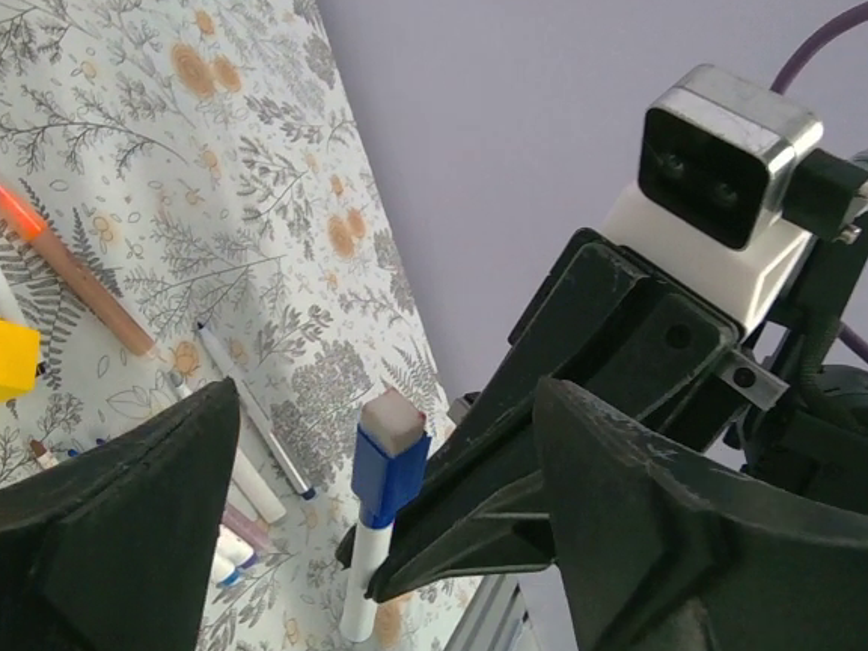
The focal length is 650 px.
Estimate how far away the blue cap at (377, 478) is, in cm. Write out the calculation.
Physical span ≈ 1.6 cm
Endpoints: (353, 476), (421, 482)
Apparent span = √((421 - 353)² + (482 - 476)²) = 68 px
Distance from the camera = focal length × physical span / apparent span = 650 × 1.6 / 68 = 15.3 cm
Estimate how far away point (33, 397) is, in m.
0.275
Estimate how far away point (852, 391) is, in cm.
25.8
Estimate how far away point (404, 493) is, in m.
0.148
